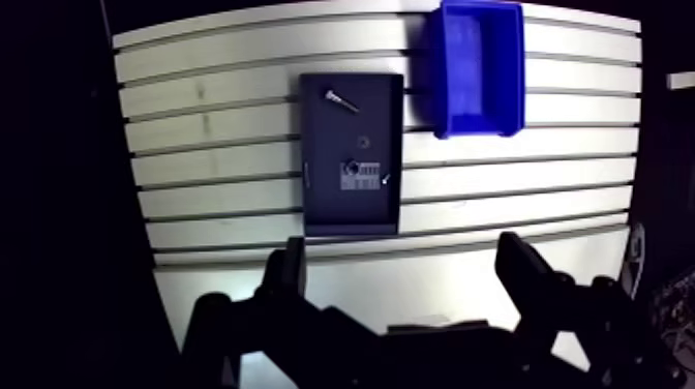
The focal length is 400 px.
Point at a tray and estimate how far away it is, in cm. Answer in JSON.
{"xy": [374, 124], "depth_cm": 49.9}
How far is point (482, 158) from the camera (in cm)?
52.6
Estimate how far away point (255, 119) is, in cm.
50.2
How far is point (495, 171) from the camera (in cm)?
52.7
